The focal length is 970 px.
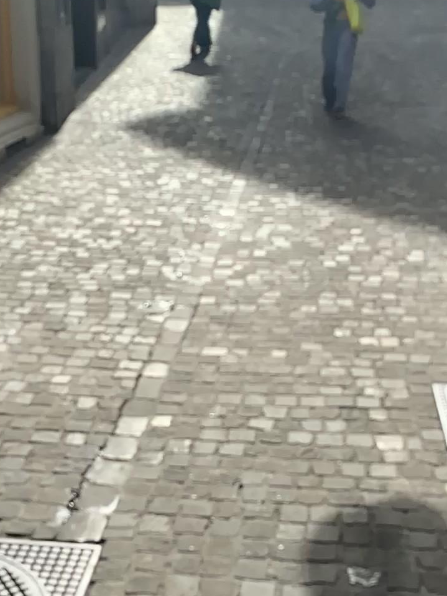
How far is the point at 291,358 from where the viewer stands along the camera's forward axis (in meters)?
4.26

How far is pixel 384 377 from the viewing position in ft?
13.3

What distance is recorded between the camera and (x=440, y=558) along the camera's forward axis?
2778 millimetres

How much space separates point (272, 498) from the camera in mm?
3128

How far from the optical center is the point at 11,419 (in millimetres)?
3660

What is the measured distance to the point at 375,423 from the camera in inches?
143

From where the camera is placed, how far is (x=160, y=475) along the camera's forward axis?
3.28 meters

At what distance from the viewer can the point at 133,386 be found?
13.0ft

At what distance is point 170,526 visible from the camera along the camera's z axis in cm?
297
